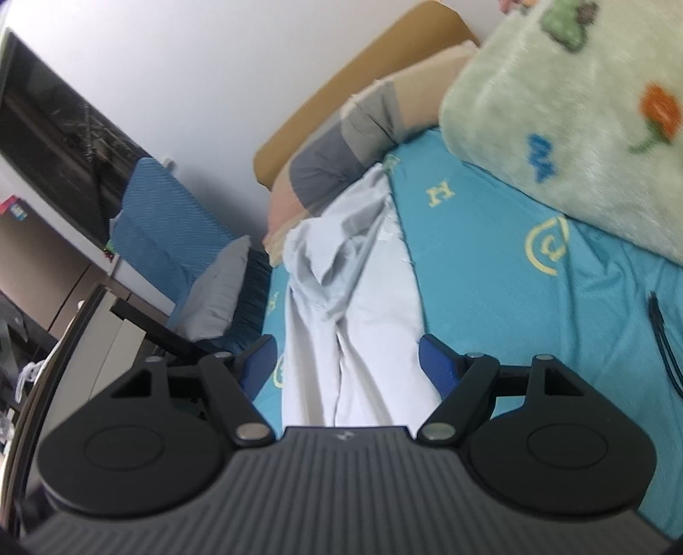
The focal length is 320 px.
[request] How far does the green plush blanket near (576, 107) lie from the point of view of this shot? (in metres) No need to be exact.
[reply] 0.20 m
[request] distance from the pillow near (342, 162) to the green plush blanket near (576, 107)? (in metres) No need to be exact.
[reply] 0.51 m
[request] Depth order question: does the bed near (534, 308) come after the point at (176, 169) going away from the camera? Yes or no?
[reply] No
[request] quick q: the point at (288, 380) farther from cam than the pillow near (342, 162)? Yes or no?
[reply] No
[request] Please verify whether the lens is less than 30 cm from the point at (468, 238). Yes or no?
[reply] No
